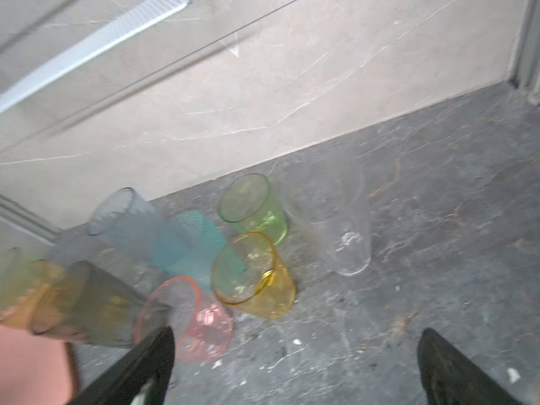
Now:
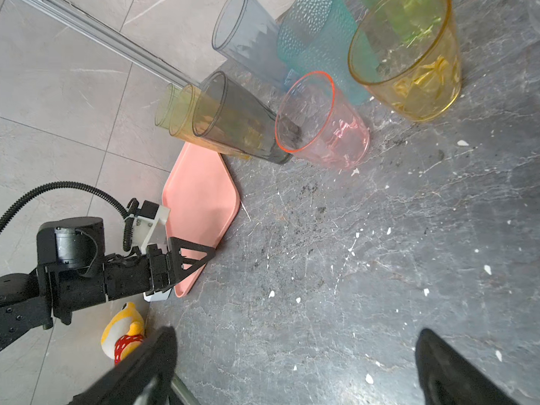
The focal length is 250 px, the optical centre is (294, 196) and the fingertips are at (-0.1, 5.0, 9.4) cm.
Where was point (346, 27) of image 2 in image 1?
[215, 244]
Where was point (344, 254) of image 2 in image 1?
out of view
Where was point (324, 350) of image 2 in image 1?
out of view
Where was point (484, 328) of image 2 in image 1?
out of view
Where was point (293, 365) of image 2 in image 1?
out of view
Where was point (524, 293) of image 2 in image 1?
out of view
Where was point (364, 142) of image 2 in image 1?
[227, 332]
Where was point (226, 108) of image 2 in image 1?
[84, 302]
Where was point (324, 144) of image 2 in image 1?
[189, 332]
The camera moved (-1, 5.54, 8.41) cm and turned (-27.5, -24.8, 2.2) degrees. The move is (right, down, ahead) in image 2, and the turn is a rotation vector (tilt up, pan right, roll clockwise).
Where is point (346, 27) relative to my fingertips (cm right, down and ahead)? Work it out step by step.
In image 1: (215, 244)
Lens distortion: small, but non-square pixels can throw off triangulation
Depth ≈ 24.7 cm
Right of the camera ≈ 5.2 cm
Down from the camera ≈ -15.7 cm
Offset = (right, down, depth) - fingertips = (5.2, -15.7, 24.7) - (-0.1, 5.0, 9.4) = (5.3, -20.7, 15.3) cm
If I closed now, would that point be between the fingertips? no
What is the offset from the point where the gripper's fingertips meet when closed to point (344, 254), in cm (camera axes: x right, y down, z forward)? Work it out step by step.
In image 1: out of view, so can't triangulate
Depth ≈ 28.7 cm
Right of the camera ≈ 5.8 cm
Down from the camera ≈ 6.3 cm
Offset = (right, down, depth) - fingertips = (5.8, 6.3, 28.7) - (-0.1, 5.0, 9.4) = (5.9, 1.3, 19.3) cm
If I closed now, would that point be between the fingertips? no
